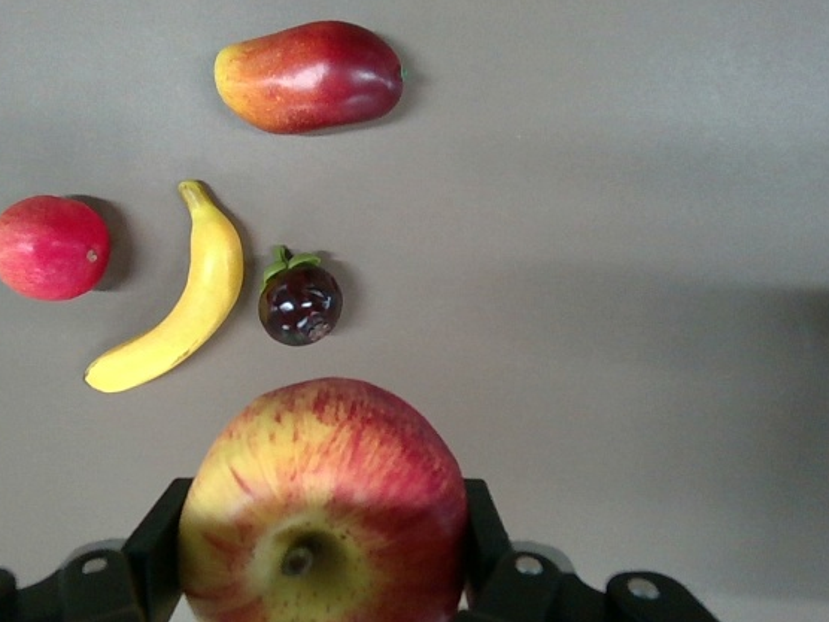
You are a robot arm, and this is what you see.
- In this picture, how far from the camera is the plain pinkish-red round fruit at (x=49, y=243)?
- 39.4 cm
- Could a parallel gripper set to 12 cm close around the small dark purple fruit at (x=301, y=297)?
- Yes
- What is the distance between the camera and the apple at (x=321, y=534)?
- 12.1 cm
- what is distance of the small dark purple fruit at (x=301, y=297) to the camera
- 40.0 cm
